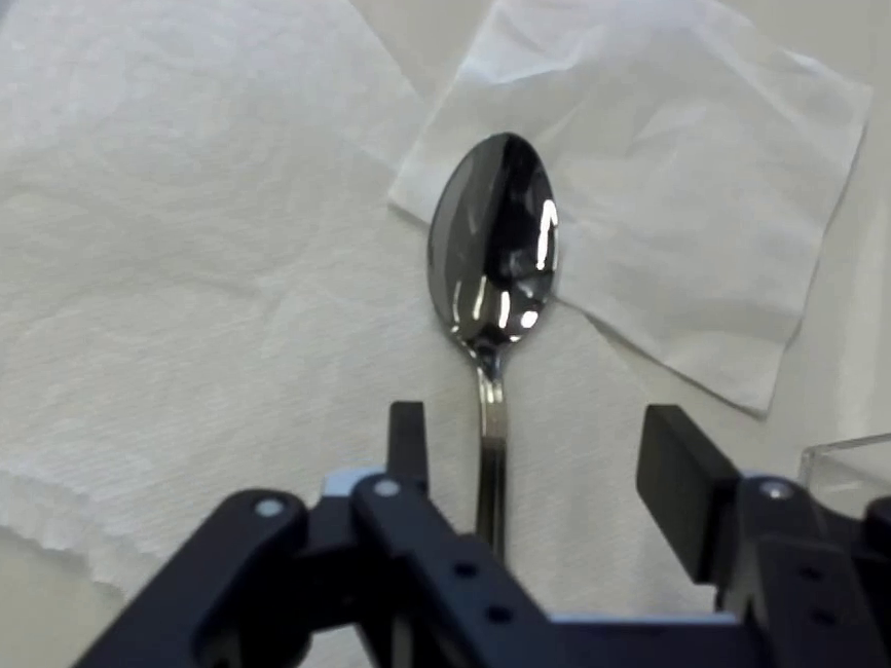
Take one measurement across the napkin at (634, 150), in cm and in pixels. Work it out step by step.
Real size ≈ 12.3 cm
Edges: (467, 55), (817, 255)
Apparent size = √((817 − 467)² + (255 − 55)²) = 403 px
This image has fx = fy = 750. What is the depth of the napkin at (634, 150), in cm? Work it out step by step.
Depth = focal length × real size / apparent size = 750 × 12.3 / 403 = 22.9 cm
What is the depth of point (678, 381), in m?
0.213
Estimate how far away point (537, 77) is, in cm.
21.8
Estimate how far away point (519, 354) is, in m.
0.202
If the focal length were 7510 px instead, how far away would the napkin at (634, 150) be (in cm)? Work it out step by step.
Depth = focal length × real size / apparent size = 7510 × 12.3 / 403 = 229.2 cm
